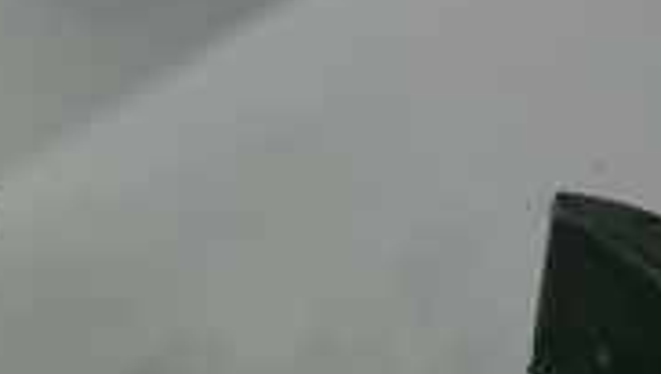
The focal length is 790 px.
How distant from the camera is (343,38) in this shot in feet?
0.587

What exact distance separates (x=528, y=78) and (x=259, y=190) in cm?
6.5

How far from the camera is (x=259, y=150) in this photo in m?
0.156

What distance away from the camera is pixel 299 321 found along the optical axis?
13.4cm

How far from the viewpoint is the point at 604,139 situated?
167mm

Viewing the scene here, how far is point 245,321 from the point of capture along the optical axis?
0.133m

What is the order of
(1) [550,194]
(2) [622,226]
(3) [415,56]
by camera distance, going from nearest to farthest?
(2) [622,226] → (1) [550,194] → (3) [415,56]

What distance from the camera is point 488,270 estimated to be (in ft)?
0.474

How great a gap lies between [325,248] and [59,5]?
90 mm

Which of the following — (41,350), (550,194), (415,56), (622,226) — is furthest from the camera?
(415,56)

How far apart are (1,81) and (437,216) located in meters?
0.095

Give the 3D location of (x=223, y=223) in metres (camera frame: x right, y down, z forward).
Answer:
(-0.020, 0.007, 0.145)

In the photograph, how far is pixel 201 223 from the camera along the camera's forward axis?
0.144 meters

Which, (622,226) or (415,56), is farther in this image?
(415,56)

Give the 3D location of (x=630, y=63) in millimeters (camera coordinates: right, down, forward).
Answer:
(63, -26, 181)

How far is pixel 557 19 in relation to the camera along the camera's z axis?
0.189 meters

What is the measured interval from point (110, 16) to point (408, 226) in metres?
0.085

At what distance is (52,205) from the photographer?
143 millimetres

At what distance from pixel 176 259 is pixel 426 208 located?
0.155ft

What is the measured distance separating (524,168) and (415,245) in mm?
29

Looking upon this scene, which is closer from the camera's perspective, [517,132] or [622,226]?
[622,226]

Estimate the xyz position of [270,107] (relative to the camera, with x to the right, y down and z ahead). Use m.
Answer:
(-0.013, -0.017, 0.164)

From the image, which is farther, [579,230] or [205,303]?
[205,303]
